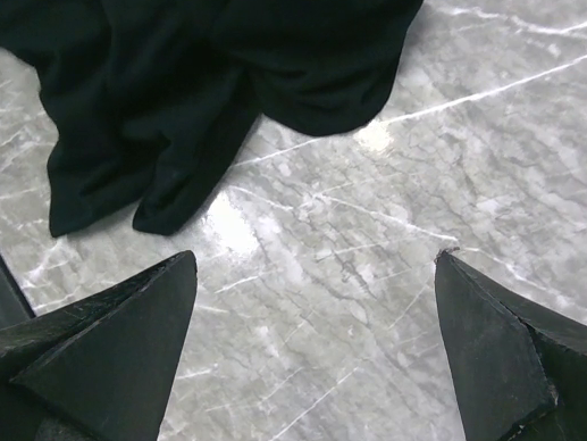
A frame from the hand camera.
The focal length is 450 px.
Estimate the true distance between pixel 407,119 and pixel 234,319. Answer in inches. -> Estimated: 6.8 inches.
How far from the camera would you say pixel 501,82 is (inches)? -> Close to 10.6 inches.
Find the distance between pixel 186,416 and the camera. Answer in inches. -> I'd say 12.0 inches.
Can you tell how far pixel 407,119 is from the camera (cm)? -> 28.2 centimeters or so.
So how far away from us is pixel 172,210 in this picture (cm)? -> Pixel 172,210 sits about 29.9 centimeters away.
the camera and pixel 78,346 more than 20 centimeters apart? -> No
